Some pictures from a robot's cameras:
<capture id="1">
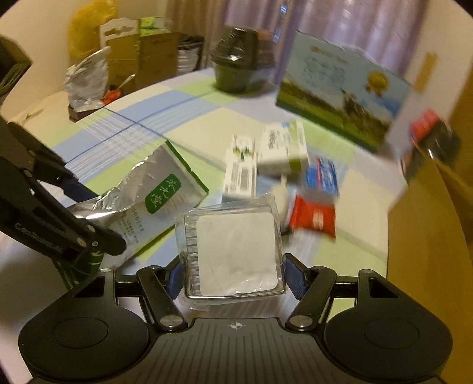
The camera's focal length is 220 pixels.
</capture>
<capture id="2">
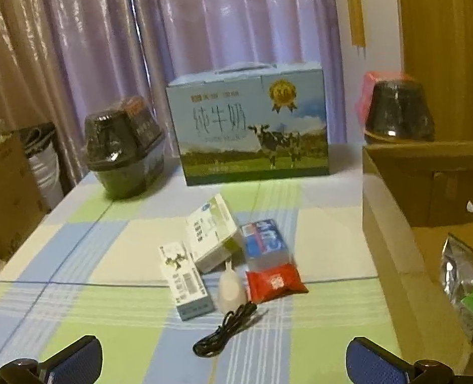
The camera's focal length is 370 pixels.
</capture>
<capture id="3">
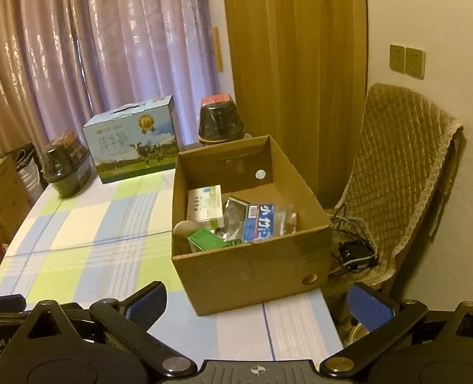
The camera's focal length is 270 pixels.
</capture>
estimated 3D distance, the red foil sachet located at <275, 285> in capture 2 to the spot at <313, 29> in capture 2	127cm
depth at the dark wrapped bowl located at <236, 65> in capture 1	42cm
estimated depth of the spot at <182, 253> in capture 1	13cm
